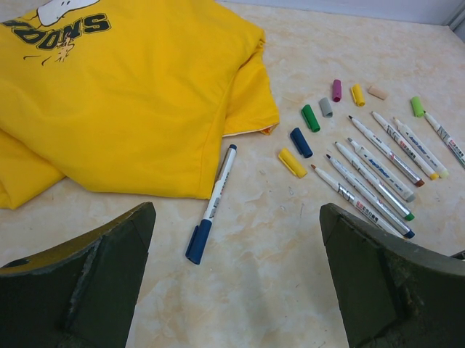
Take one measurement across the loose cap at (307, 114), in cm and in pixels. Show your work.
Actual span ≈ 4.3 cm
Opposite edges: (303, 105), (317, 132)
Apparent span = sqrt((317 - 303)^2 + (132 - 105)^2) = 30 px
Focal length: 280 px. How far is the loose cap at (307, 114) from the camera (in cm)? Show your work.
Depth = focal length * actual span / apparent span = 280 * 4.3 / 30 = 40.1 cm
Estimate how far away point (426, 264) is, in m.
0.070
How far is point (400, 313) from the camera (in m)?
0.076
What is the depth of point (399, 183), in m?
0.355
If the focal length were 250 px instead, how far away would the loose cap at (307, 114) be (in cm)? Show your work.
Depth = focal length * actual span / apparent span = 250 * 4.3 / 30 = 35.8 cm
